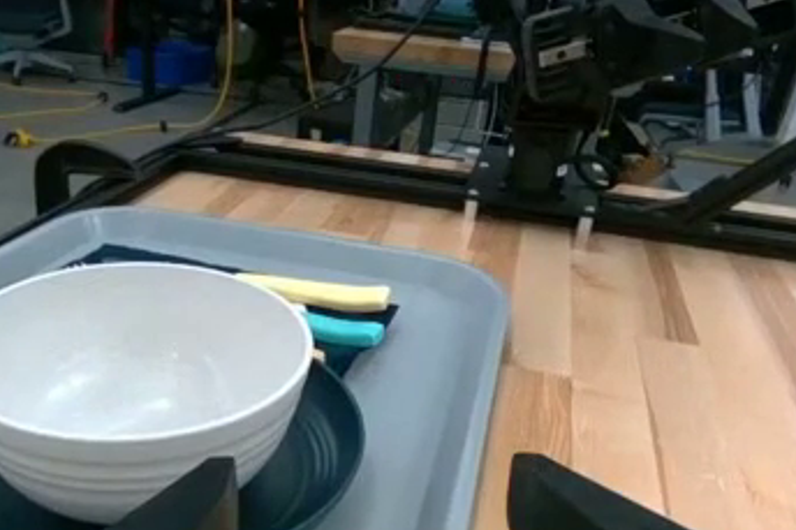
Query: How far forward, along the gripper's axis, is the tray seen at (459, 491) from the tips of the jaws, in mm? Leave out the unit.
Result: 198
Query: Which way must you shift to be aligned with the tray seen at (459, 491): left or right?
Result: right
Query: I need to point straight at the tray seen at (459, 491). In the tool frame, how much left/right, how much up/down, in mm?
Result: 54 to the right; 114 down
